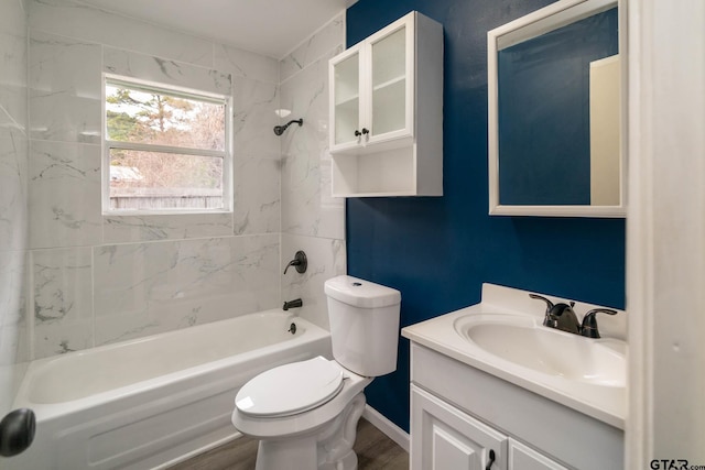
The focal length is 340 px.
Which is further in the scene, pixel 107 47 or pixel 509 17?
pixel 107 47

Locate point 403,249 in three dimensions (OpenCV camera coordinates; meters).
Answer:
(0.27, 0.08, 1.78)

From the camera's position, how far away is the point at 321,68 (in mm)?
2293

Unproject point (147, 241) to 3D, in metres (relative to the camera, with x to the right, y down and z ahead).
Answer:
(-1.35, 0.04, 2.22)

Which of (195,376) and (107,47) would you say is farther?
(107,47)

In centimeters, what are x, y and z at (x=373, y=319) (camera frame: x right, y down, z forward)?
(10, 40, 160)

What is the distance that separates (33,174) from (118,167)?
16.4 inches

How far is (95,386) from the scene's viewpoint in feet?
6.59

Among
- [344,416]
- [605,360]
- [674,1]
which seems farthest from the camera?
[344,416]

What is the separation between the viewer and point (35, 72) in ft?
6.05

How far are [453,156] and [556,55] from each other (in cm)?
51

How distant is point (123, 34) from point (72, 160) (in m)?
0.85

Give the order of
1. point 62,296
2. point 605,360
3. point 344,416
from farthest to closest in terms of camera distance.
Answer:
point 62,296 > point 344,416 > point 605,360

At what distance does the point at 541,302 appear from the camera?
1.24 meters

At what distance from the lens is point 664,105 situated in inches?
17.0

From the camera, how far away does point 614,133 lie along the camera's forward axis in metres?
1.02

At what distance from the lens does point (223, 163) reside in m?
2.58

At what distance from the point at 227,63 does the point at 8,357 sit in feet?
7.00

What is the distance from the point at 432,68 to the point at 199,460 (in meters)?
2.23

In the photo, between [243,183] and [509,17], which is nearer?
[509,17]

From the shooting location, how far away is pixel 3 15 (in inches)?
51.0

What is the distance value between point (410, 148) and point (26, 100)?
6.67 ft

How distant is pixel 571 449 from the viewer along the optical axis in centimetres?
77
